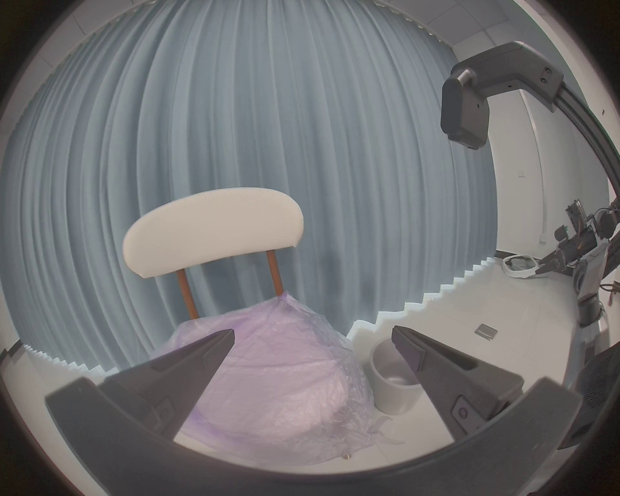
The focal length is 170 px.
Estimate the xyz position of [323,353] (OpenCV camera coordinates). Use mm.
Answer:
(27, 197, 285)

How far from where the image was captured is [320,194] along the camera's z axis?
0.72 meters

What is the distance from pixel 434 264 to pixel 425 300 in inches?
10.67

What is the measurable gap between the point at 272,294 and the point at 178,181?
61.1 cm

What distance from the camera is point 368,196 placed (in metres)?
0.77

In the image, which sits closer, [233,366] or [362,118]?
[233,366]

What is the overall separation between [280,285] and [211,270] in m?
0.29

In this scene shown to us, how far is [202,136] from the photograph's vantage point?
20.83 inches

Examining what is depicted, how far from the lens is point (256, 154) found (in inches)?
24.66

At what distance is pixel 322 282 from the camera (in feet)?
2.75

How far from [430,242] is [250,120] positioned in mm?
1242

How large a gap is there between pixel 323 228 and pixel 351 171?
31.9 centimetres

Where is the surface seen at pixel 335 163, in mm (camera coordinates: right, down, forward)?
(110, -364, 660)

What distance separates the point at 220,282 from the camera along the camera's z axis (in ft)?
2.06

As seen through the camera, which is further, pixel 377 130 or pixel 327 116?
pixel 377 130

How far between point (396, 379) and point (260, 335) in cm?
63.3

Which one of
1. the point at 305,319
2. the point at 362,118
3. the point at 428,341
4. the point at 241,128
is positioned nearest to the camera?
the point at 428,341

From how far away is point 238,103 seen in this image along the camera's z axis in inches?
20.53

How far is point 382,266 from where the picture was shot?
935 millimetres

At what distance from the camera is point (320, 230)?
0.78m

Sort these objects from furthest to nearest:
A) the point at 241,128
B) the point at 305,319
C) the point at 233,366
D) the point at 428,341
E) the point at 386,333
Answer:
the point at 386,333 > the point at 241,128 > the point at 305,319 > the point at 233,366 > the point at 428,341

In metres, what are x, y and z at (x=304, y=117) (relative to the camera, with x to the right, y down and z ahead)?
(-0.024, -0.586, 0.626)

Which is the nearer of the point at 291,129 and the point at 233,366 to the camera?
the point at 233,366
